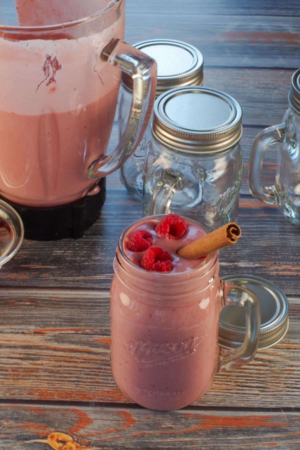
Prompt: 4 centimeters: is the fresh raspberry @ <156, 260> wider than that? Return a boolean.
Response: false

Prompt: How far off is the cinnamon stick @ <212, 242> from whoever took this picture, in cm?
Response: 55.8 centimeters

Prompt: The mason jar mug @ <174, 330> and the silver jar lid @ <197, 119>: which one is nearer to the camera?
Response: the mason jar mug

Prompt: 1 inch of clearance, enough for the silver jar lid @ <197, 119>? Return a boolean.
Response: false

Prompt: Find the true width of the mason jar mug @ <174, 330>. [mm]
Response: 103 millimeters

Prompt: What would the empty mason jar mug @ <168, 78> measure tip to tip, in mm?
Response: 146 millimeters

